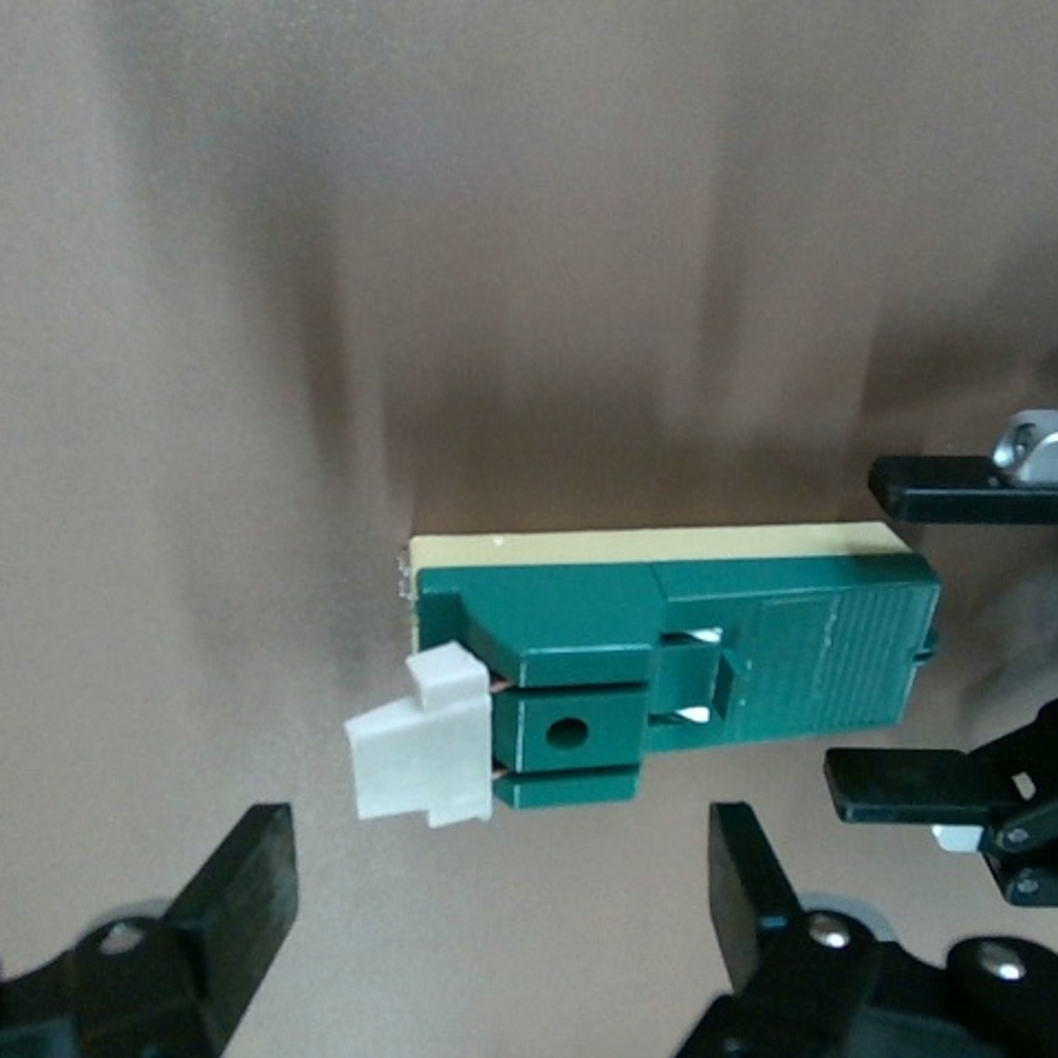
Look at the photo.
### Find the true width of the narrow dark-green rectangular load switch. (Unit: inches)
2

